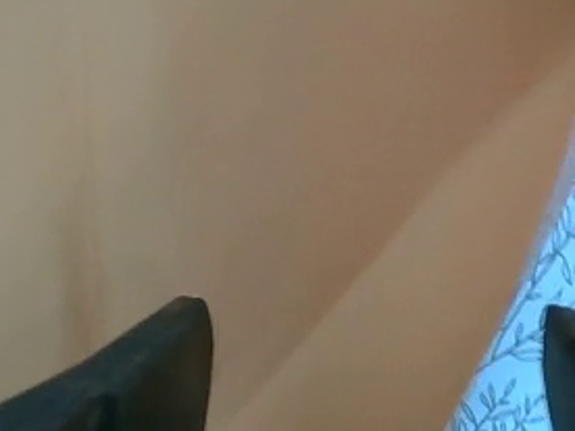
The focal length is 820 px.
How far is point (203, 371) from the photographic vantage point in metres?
0.146

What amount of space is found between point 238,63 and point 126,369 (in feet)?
0.290

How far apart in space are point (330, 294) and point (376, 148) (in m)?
0.034

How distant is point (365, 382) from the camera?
17.7 cm

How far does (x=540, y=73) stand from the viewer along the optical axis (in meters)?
0.182

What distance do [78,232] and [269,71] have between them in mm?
53

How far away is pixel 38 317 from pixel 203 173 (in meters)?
0.045

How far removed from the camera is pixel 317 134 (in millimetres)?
180

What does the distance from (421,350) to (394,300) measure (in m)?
0.013

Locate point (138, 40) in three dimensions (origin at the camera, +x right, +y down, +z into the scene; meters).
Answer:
(-0.032, -0.038, 0.179)

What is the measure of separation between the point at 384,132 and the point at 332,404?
2.39 inches

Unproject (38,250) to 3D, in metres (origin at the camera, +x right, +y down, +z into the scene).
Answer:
(-0.052, 0.007, 0.176)

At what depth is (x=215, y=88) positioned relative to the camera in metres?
0.179

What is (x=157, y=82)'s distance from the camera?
0.179 meters

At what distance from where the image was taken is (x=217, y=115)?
179mm

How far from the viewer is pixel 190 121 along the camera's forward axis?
0.586ft

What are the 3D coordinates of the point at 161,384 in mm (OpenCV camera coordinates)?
(-18, 24, 119)

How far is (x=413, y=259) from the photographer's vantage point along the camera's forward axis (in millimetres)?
179
